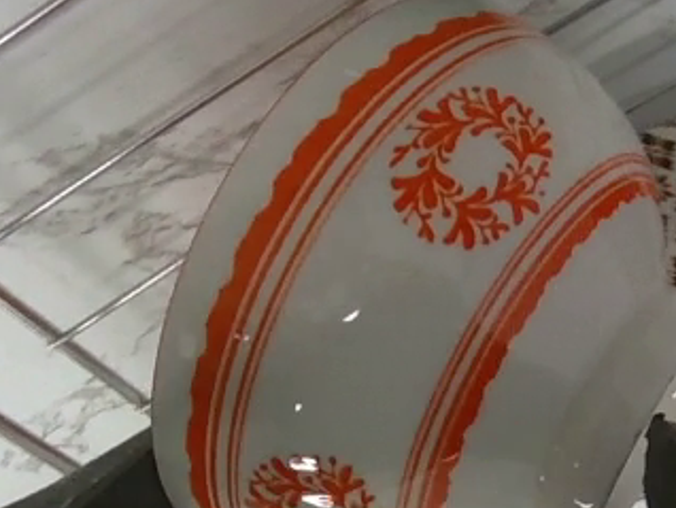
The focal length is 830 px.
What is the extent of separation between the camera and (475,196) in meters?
0.111

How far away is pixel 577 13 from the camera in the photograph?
0.681 feet

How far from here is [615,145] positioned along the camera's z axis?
12.5cm

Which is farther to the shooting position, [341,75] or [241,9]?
[241,9]

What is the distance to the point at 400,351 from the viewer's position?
0.109m

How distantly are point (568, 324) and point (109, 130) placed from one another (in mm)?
123

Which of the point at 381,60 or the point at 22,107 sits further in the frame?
the point at 22,107

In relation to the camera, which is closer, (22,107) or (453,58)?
(453,58)

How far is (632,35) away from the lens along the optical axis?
0.215 m

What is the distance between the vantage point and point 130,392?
241 mm

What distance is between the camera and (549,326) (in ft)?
0.371

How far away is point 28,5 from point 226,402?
0.349 feet

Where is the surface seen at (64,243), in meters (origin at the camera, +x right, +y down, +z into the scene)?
(-0.066, -0.002, 0.211)

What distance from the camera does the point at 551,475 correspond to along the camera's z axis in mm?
118

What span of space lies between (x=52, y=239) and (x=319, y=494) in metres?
0.122

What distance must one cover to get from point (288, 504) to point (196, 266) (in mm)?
36

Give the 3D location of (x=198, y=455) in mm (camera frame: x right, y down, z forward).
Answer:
(-19, 28, 115)

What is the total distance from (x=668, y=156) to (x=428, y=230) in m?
0.107

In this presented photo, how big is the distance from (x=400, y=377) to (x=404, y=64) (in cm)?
4.2

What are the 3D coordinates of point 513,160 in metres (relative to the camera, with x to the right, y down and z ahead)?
(0.024, -0.013, 0.114)

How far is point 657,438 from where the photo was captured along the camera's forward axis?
0.445 feet
